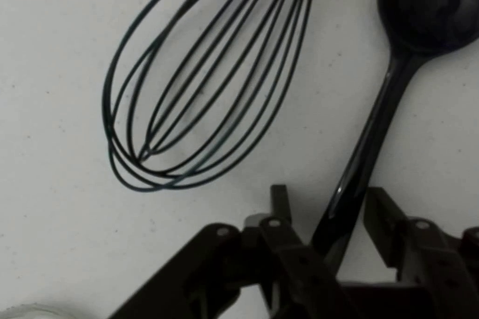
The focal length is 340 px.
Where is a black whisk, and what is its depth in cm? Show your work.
Position in the image: (279, 24)
Edge pixels: (206, 25), (206, 182)
Size in the image = 182 - 25 = 157 px
Physical size ≈ 7.5 cm
Distance = focal length × physical size / size in the image = 340 × 7.5 / 157 = 16.2 cm
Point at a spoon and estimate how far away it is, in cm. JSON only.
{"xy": [430, 26], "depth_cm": 14.9}
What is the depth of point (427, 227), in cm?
12.5
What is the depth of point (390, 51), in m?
0.161
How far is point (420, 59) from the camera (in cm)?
15.6
